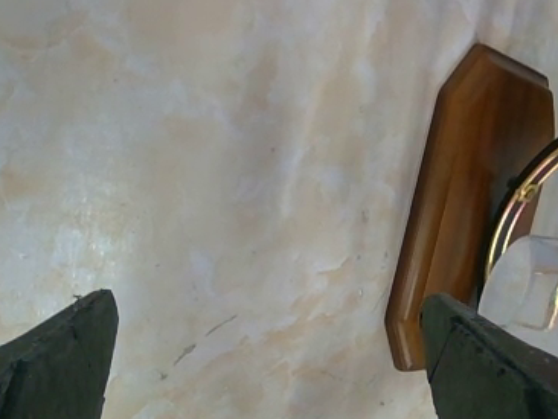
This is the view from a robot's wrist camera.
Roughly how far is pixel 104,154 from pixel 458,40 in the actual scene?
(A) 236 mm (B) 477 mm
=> A
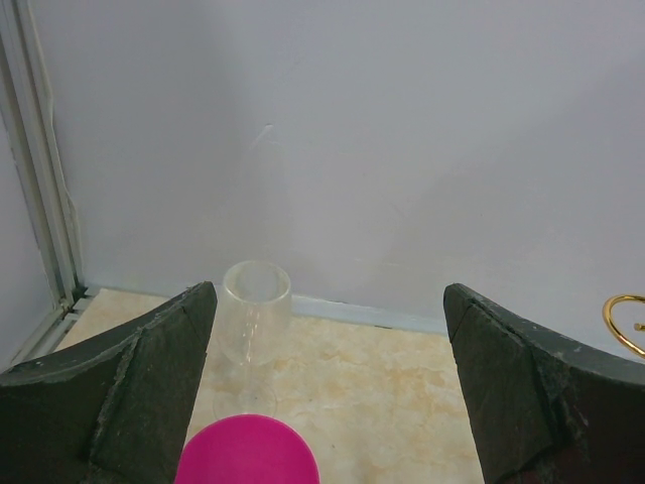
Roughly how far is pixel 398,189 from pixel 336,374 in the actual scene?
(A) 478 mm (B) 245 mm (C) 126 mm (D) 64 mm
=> B
